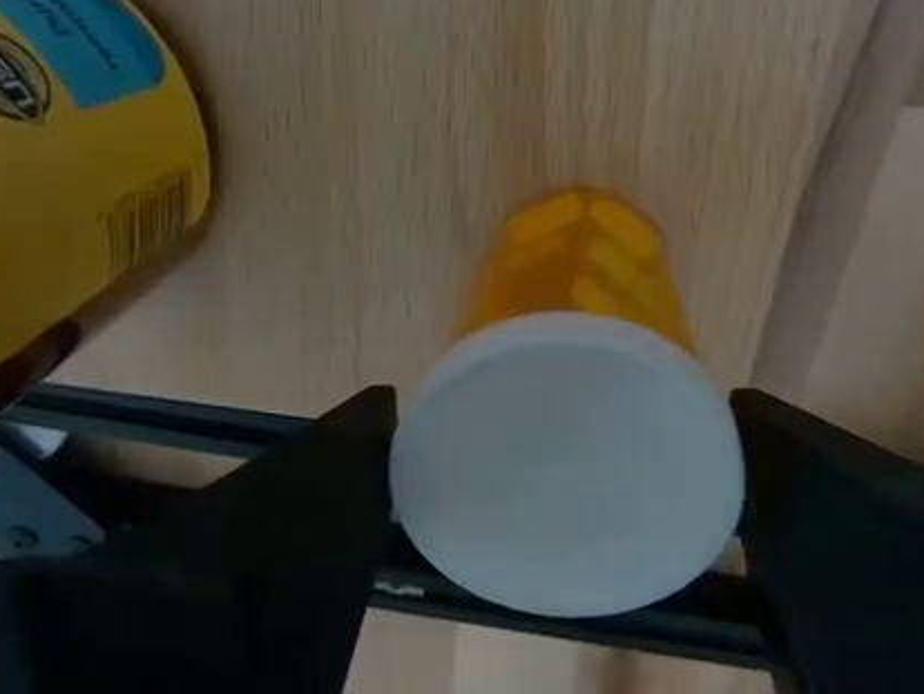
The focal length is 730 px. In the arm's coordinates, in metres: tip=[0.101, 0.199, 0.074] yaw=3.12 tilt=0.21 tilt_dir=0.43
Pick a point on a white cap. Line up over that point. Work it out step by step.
White cap: at (568, 460)
Where the gripper would land: (578, 425)
Error right in the image ~ 0.001 m
Error up in the image ~ 0.009 m, after correcting for the viewing angle (in raw pixels, the point is below the landing spot)
Image right, in the arm's axes = (cos(yaw), sin(yaw)) = (cos(3.12), sin(3.12)) = (-1.000, 0.022)
Image up, in the arm's axes = (-sin(yaw), cos(yaw)) = (-0.022, -1.000)
Move = error right * image right + error up * image up = 0.001 * (-1.000, 0.022) + 0.009 * (-0.022, -1.000) = (-0.001, -0.009) m
New position = tip + move = (0.101, 0.199) + (-0.001, -0.009) = (0.100, 0.190) m
Distance to move = sqrt((-0.001)**2 + (-0.009)**2) = 0.009 m
Lined up before moving (within 0.02 m)? 0.009 < 0.02, so yes
